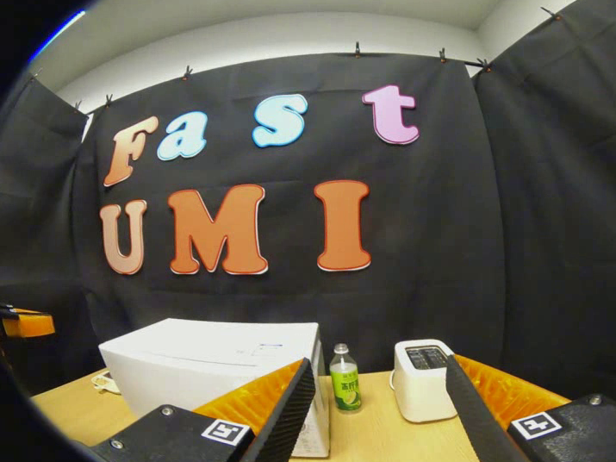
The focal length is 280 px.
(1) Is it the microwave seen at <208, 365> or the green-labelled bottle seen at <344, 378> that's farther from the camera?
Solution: the green-labelled bottle
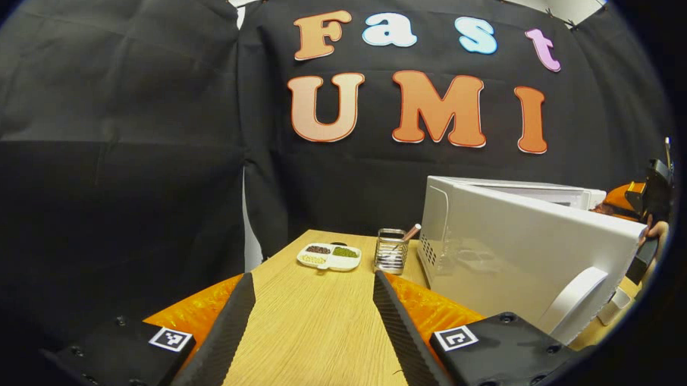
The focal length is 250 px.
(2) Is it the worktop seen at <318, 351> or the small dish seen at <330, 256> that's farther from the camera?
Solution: the small dish
